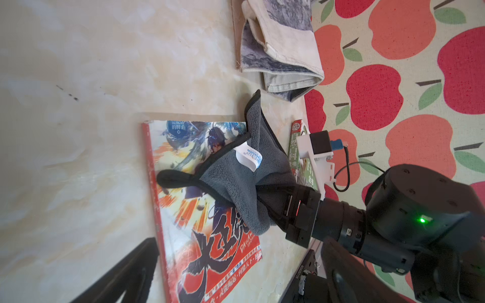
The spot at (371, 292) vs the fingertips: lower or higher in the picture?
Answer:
lower
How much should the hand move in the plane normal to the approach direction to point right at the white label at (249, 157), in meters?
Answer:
0.014 right, 0.032 down
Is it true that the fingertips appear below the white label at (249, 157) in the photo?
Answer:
yes
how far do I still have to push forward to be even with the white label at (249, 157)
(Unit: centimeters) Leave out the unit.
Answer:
14.9
